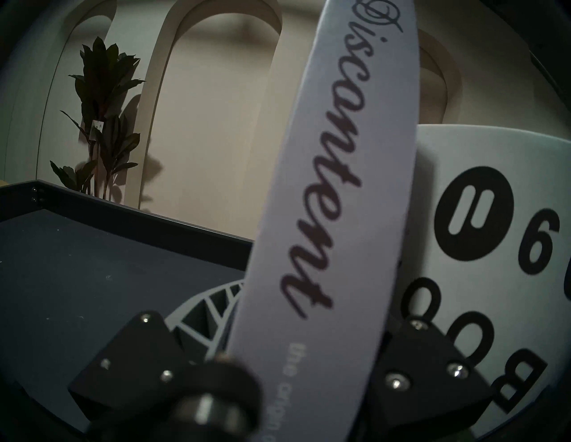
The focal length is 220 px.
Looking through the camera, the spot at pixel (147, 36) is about 1.155 m away.
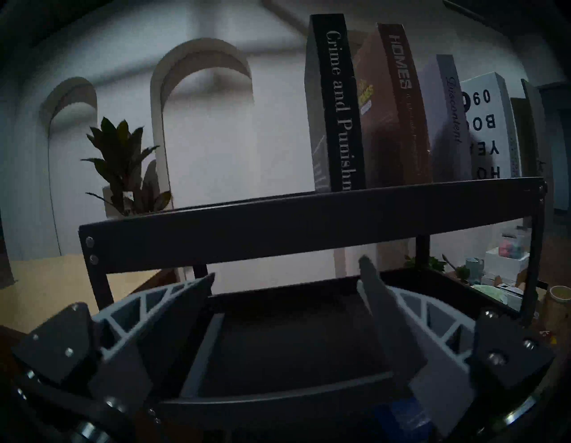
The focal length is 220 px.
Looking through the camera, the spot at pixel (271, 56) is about 1.534 m away.
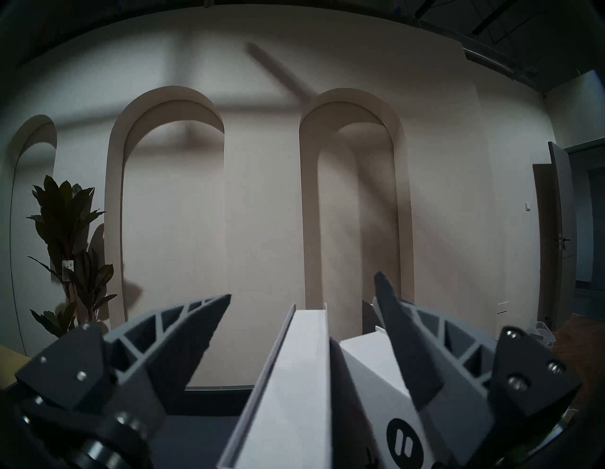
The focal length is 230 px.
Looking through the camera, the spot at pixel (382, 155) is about 1.786 m away.
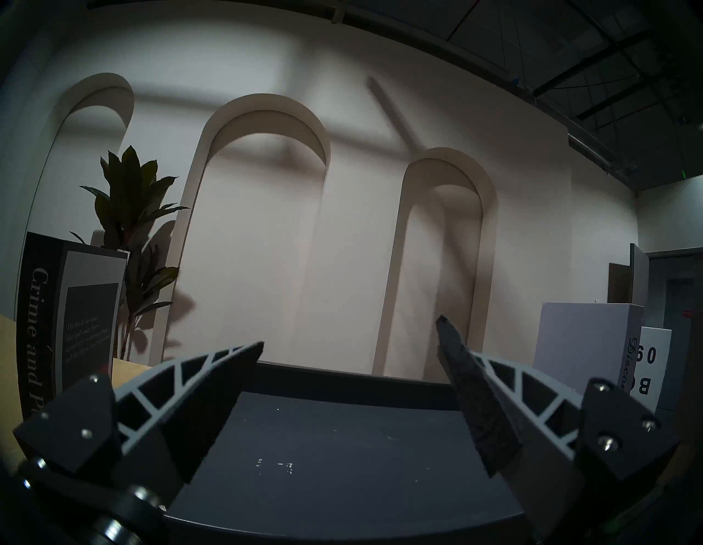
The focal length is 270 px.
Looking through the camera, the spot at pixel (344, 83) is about 1.689 m away.
